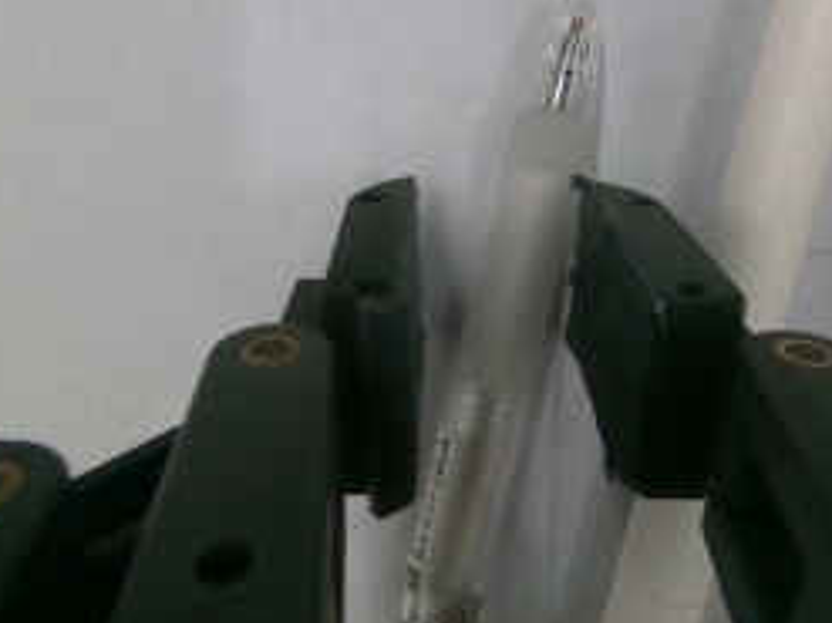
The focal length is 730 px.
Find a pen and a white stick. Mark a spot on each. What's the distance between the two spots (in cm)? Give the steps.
Pen: pixel (510, 324), depth ≈ 9.6 cm
White stick: pixel (793, 52), depth ≈ 9.6 cm
Difference in the image plane ≈ 5.2 cm
Depth difference = 9.6 - 9.6 = 0.0 cm
Straight-line distance = sqrt(difference in the image plane^2 + depth difference^2) = sqrt(5.2^2 + 0.0^2) = 5.2 cm
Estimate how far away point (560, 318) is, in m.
0.100
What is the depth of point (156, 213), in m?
0.112
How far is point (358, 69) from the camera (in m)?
0.108
